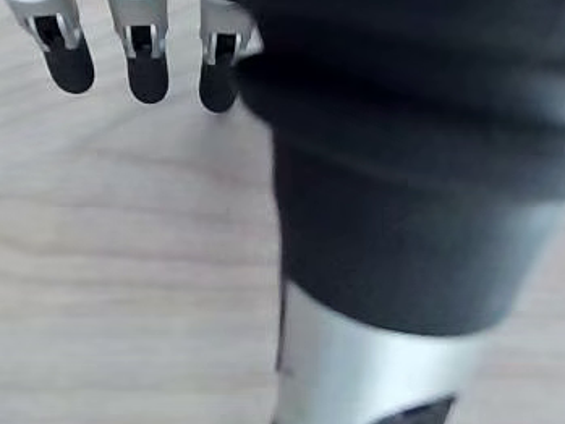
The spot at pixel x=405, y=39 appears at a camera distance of 4.1 centimetres.
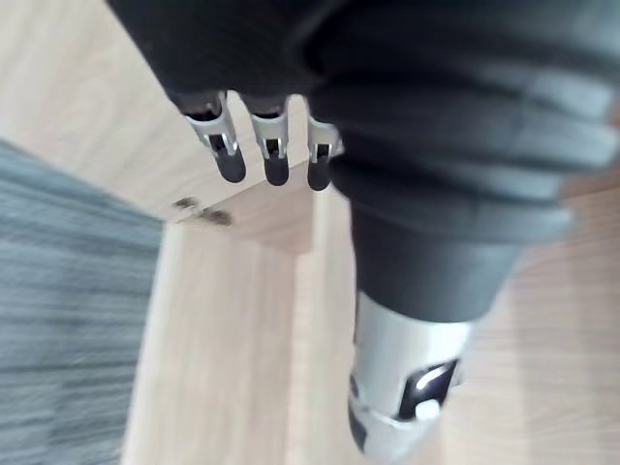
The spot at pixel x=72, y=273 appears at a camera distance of 51.3 centimetres.
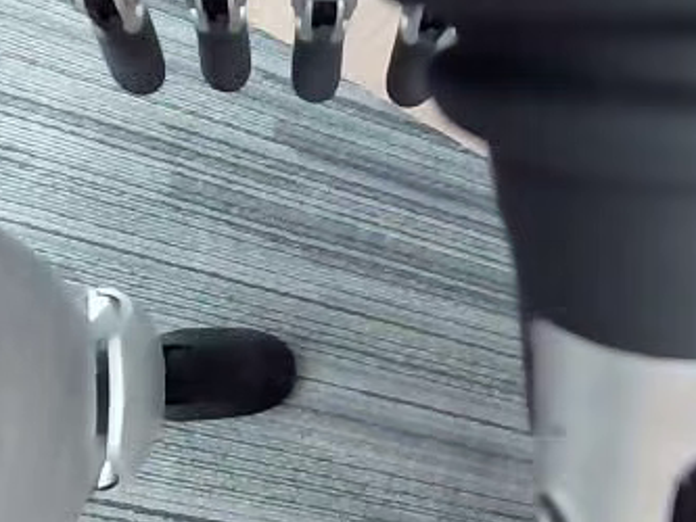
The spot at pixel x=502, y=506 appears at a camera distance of 55.1 centimetres.
